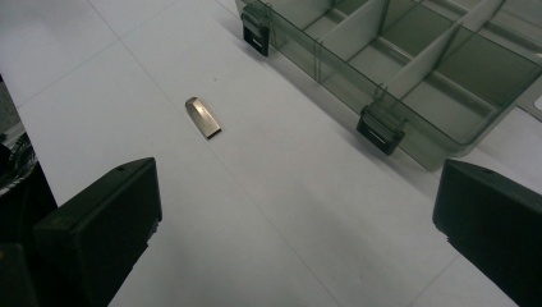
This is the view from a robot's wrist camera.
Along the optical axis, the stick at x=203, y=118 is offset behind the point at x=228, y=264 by 4.3 centimetres.
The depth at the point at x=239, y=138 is 19.5 centimetres.
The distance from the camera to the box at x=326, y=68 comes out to 17.5 centimetres.
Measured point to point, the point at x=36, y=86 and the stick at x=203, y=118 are 16.9 centimetres apart.
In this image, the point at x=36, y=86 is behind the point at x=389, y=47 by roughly 4.2 centimetres.
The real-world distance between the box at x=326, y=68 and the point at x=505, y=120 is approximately 11.6 centimetres.
